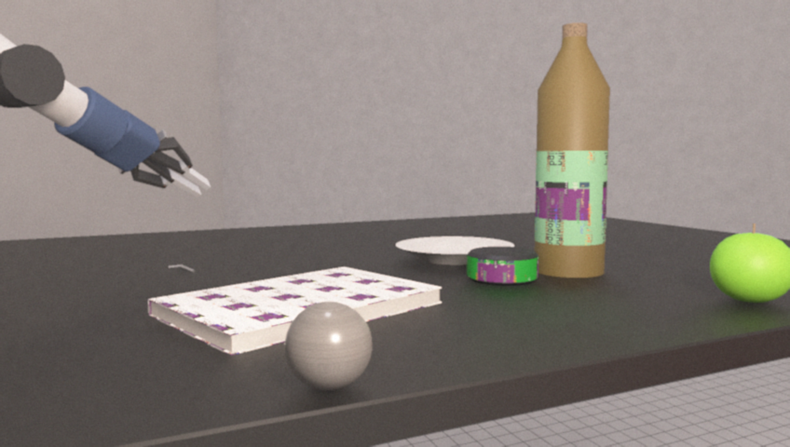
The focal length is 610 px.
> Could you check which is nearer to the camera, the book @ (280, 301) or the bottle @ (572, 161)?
book
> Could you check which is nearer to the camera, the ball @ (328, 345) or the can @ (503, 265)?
ball
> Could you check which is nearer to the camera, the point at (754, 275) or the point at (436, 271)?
point at (754, 275)
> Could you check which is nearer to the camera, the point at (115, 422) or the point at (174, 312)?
point at (115, 422)
